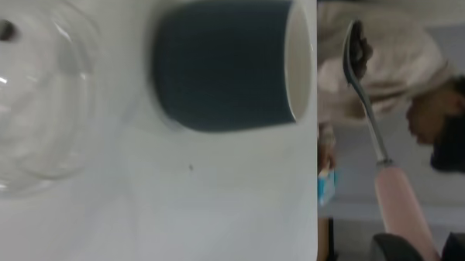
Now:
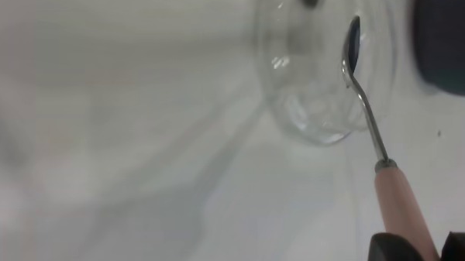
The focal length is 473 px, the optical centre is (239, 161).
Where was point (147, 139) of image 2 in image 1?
out of view
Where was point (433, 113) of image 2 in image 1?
[182, 148]
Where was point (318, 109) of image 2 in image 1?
[19, 154]
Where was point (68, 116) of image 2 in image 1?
out of view
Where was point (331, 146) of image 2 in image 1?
[43, 193]
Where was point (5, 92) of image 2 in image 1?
out of view
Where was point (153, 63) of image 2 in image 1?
out of view
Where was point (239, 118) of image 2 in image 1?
out of view
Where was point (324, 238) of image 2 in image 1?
out of view
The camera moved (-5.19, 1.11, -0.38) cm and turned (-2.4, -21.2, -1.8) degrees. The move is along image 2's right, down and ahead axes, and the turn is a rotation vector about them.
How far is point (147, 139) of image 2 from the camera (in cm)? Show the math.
Same point in image 1: out of view, so can't triangulate
Depth by eye: about 15.7 cm
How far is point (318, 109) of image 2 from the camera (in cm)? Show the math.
Same point in image 1: (19, 154)
Lens distortion: small
Without the rotation = (19, 154) rotated by (2.4, 21.2, 1.8) degrees = (208, 132)
Shift in x = 208 - 318 = -110 px
Pixels from centre = 208 - 239 = -31 px
Depth = (focal length * move right - pixels from centre * move ahead) / shift = (473 * (-5.19) - (-31) * (-0.38)) / (-110) = (-2454.87 - 11.78) / (-110) = -2466.65 / (-110) = 22.4 cm
